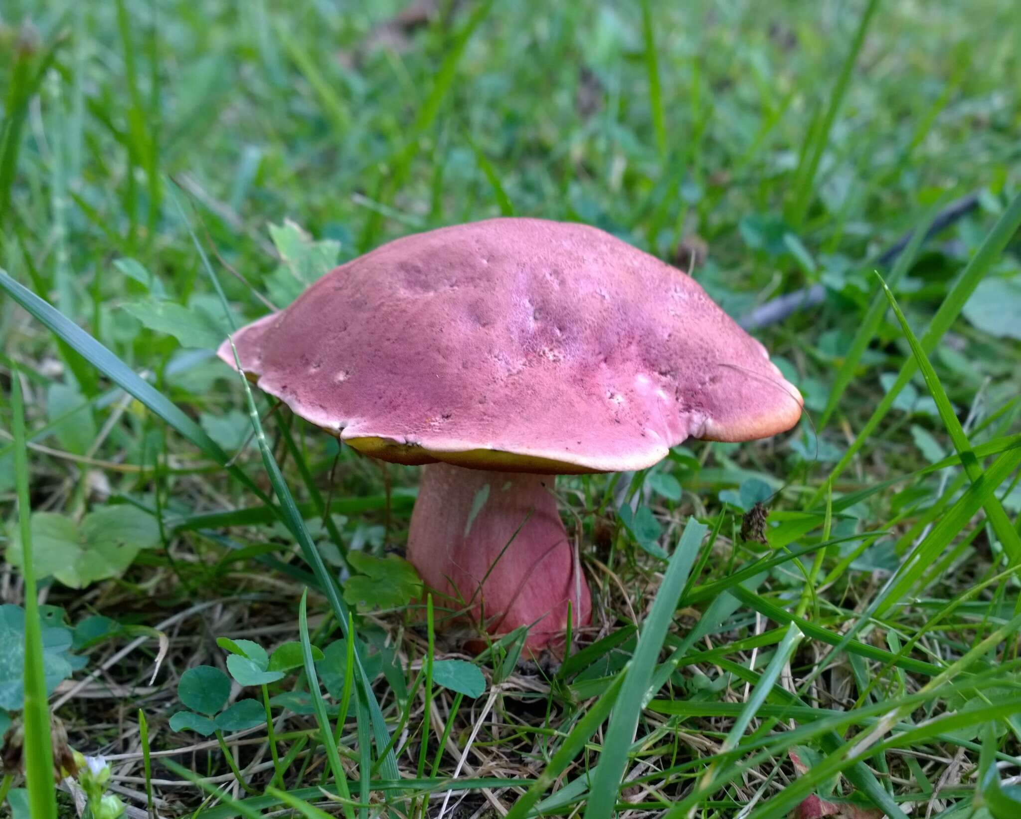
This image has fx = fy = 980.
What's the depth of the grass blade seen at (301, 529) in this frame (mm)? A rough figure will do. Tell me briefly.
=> About 181 millimetres from the camera.
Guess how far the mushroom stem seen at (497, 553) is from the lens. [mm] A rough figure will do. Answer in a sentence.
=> I'd say 202 millimetres.
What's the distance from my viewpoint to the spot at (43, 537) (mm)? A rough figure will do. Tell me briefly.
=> 211 millimetres or so.
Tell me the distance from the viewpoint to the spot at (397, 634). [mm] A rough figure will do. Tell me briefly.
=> Looks like 202 millimetres.
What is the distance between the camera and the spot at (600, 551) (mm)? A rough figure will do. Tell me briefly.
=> Depth: 223 millimetres.
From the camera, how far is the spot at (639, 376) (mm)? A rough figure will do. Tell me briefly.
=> Approximately 183 millimetres.
